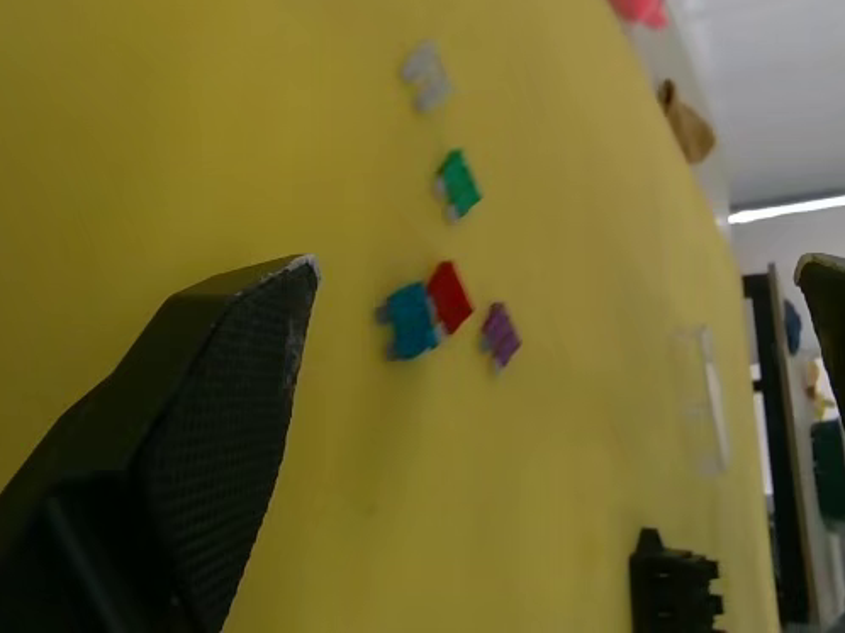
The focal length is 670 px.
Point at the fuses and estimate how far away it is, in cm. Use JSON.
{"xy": [447, 302], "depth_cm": 19.3}
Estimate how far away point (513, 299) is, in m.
0.240
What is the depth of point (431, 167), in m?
0.208
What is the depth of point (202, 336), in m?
0.065
